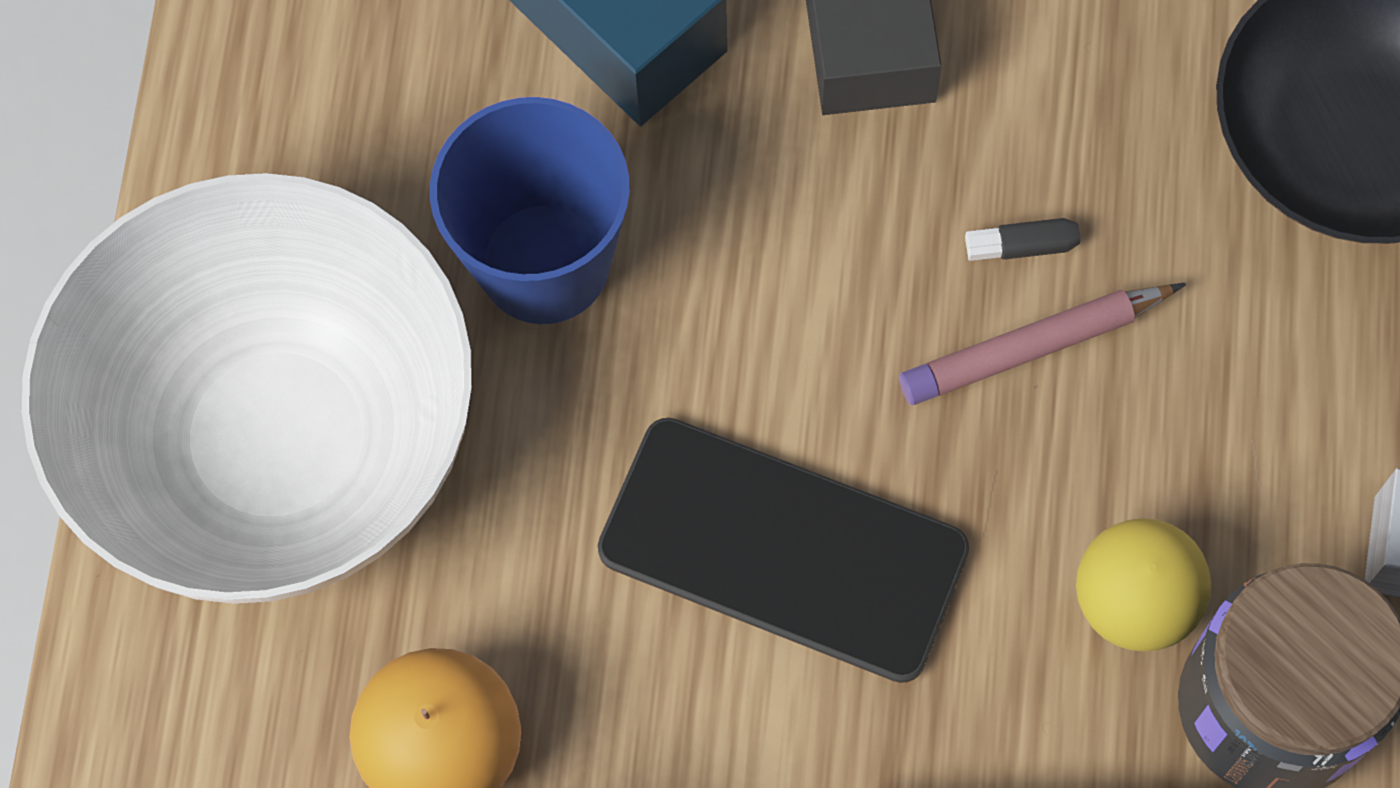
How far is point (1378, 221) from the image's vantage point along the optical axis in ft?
3.989

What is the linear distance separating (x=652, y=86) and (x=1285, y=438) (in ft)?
1.068

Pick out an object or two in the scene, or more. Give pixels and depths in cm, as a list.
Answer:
- bowl [247, 388]: 120.8 cm
- marker [1030, 342]: 119.6 cm

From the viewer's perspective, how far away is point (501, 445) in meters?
1.201

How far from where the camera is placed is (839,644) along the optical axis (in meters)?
1.160

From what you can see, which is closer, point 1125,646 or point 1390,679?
point 1390,679

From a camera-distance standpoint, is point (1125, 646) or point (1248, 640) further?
point (1125, 646)

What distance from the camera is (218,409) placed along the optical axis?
1.205 metres

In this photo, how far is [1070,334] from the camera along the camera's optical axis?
3.931 feet

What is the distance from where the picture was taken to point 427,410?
3.874ft

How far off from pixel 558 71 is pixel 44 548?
814 mm

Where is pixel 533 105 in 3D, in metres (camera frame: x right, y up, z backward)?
(-0.072, 0.125, -1.161)

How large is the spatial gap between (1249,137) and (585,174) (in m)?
0.305

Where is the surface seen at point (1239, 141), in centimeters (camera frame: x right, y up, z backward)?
(24.5, 11.5, -122.1)

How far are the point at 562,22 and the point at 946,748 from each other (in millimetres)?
371

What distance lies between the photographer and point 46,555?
6.288 ft

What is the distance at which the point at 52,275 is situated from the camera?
78.21 inches

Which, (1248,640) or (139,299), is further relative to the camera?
(139,299)
